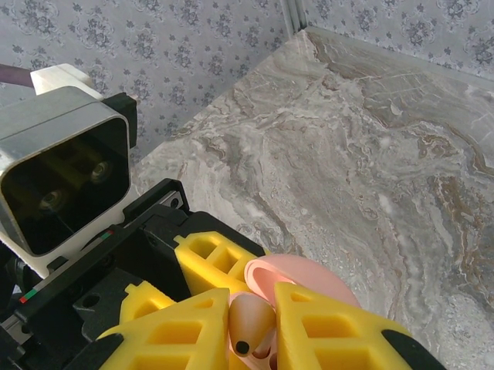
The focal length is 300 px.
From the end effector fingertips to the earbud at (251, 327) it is 0.010 m.
